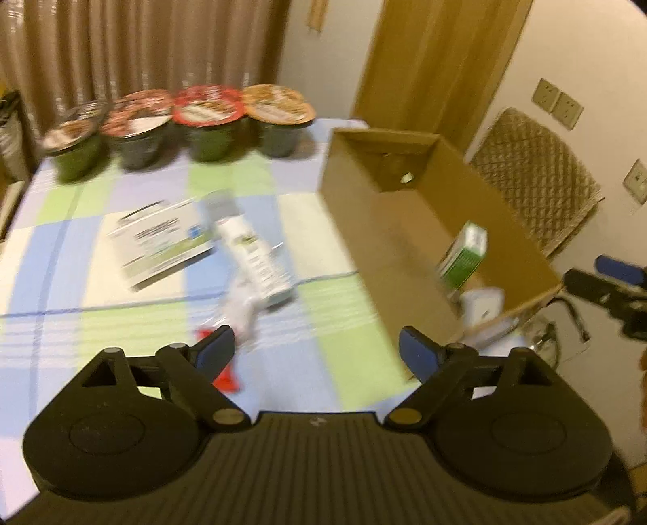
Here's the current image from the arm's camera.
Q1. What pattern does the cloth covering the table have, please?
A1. A checked pattern

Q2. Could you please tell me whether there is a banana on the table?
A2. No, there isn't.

Q3. The spot @ 251,246 is how far from the camera?
A3. 14.2 inches

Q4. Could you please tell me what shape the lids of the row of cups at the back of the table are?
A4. The lids are round.

Q5. Is the camera more than 73 inches away from the spot at pixel 324,63?
A5. no

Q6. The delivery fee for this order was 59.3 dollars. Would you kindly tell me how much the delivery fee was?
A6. The delivery fee was 59.3 dollars.

